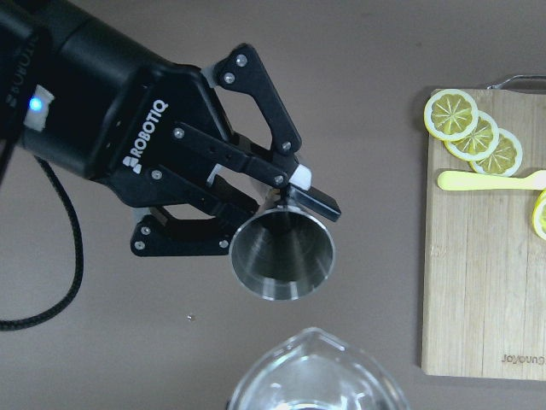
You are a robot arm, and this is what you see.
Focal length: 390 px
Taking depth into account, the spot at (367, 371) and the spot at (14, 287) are 45.1cm apart.
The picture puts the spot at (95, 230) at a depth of 49.3cm.
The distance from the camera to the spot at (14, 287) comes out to 50.0cm.
